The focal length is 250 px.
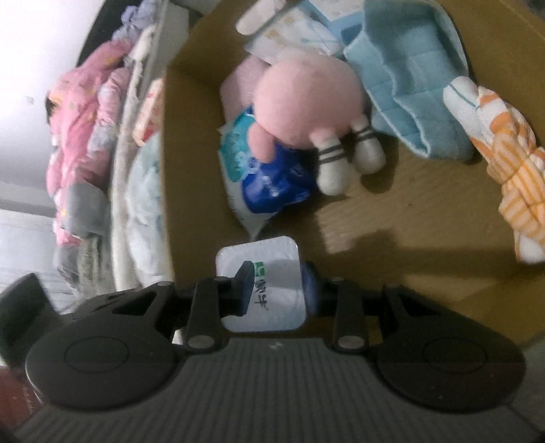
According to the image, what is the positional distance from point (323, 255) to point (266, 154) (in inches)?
4.00

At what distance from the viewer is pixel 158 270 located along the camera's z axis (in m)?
0.227

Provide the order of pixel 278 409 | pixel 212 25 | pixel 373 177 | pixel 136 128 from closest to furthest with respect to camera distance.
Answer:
1. pixel 278 409
2. pixel 373 177
3. pixel 212 25
4. pixel 136 128

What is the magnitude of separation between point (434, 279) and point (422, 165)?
8.8 centimetres

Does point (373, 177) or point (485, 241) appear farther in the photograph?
point (373, 177)

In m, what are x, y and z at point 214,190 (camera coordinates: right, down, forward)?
(-0.065, -0.020, 0.254)

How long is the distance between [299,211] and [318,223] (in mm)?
24

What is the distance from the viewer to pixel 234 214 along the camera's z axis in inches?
10.01

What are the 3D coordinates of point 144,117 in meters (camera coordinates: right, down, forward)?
(-0.312, -0.216, 0.507)

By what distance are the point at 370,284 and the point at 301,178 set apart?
105mm

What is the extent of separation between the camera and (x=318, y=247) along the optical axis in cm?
22.8

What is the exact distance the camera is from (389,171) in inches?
7.56

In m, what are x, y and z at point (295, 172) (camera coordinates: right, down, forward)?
(0.014, -0.031, 0.212)

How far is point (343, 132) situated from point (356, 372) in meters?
0.172

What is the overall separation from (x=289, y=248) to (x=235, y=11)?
295 mm

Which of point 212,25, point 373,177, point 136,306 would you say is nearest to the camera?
point 136,306

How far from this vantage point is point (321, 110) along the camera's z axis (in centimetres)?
17.5

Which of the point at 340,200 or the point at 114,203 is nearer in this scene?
the point at 340,200

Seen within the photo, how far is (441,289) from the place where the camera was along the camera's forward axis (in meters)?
0.153

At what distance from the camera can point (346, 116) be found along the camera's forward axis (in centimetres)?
18.0

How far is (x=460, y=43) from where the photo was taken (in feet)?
0.375

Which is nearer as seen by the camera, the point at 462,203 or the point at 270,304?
the point at 270,304

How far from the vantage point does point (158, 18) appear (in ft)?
3.209
